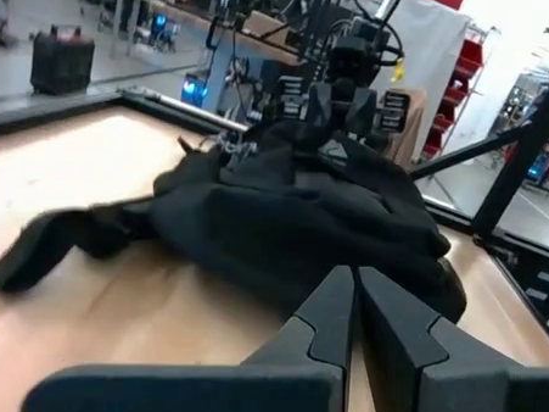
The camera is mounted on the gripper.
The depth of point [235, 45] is 72 inches.
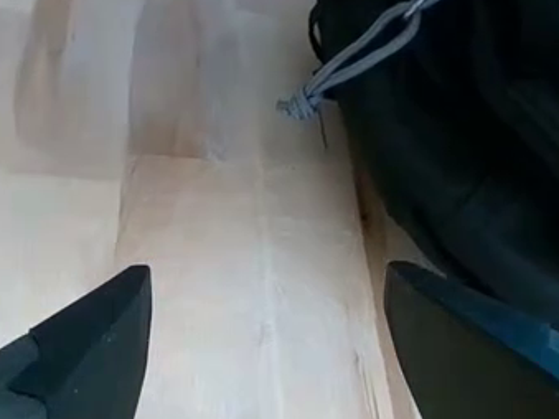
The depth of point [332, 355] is 7 inches.
